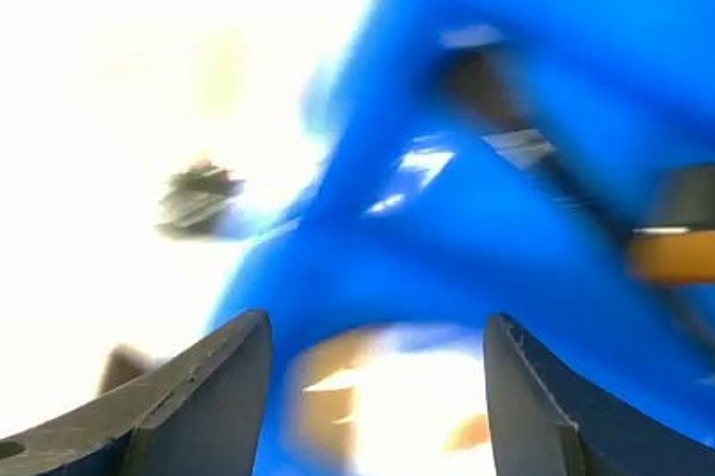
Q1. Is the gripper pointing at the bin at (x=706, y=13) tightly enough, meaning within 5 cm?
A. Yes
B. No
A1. B. No

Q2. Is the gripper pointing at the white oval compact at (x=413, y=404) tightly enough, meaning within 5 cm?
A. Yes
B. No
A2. B. No

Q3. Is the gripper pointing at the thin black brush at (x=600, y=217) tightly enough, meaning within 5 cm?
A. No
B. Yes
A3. A. No

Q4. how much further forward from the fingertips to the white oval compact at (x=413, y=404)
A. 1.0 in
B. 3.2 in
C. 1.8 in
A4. A. 1.0 in

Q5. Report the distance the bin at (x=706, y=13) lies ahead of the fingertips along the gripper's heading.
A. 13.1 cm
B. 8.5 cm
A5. A. 13.1 cm

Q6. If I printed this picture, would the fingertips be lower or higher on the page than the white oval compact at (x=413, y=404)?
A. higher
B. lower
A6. A. higher

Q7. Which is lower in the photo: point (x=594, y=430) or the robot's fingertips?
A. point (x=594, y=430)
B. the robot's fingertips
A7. A. point (x=594, y=430)

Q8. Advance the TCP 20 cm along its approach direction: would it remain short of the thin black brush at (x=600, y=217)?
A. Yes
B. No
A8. B. No

